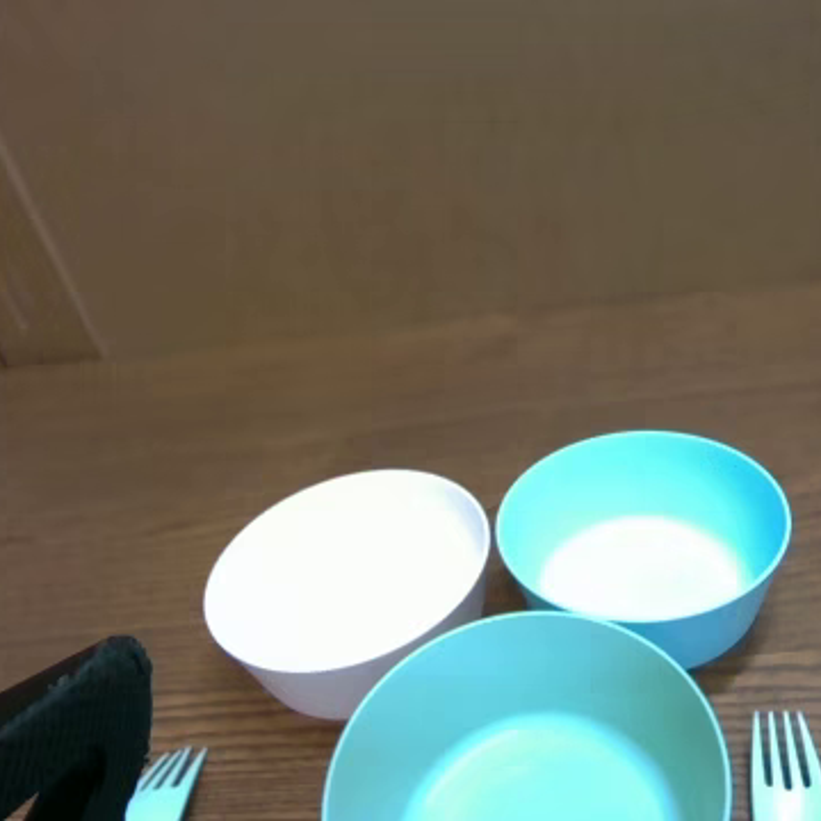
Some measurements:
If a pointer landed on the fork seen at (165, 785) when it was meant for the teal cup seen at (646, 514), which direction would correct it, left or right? right
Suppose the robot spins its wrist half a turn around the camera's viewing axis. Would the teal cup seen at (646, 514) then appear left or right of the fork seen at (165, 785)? left
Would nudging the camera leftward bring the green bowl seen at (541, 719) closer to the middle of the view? no
